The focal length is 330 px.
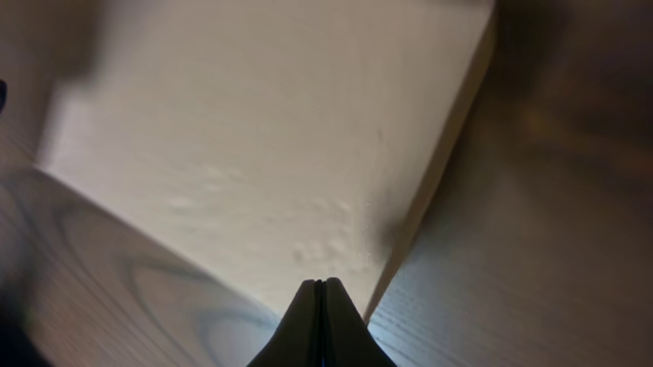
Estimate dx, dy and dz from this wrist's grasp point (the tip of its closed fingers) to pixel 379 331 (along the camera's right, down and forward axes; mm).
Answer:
(38, 68, 132)

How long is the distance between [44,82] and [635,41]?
0.515m

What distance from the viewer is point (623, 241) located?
0.588ft

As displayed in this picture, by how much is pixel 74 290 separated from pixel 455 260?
373 mm

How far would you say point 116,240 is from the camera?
0.320 meters

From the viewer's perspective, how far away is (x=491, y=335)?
202mm

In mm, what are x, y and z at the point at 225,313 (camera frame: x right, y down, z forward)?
(-81, 109, 273)

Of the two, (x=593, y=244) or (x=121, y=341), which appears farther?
(x=121, y=341)

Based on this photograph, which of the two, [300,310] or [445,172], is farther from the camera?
[445,172]

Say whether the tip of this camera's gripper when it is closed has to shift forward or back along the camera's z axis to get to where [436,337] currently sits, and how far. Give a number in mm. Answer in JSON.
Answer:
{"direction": "forward", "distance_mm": 119}

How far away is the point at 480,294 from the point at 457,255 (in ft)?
0.087

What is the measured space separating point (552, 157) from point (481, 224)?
0.184 ft

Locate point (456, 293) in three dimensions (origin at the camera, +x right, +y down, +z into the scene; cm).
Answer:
(8.5, 7.1, 21.0)

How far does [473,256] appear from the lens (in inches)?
8.12

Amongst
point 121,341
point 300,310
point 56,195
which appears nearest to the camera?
point 300,310

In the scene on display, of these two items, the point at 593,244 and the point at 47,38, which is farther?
the point at 47,38

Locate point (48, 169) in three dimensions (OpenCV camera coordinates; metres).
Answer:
(-0.302, -0.013, 0.360)

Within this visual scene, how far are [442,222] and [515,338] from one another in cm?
8.0

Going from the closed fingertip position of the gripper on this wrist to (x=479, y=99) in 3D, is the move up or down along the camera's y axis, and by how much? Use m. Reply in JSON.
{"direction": "up", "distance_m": 0.087}

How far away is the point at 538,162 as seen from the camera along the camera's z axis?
0.638 ft

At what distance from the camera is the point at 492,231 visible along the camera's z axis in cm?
20.3

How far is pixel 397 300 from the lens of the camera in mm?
223

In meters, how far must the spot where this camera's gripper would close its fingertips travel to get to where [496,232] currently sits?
0.151

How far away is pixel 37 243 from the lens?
1.200 ft

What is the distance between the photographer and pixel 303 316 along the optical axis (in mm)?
69

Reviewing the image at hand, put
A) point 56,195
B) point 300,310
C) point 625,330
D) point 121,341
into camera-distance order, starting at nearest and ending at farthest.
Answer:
point 300,310 → point 625,330 → point 121,341 → point 56,195

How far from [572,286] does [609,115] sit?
9.8 centimetres
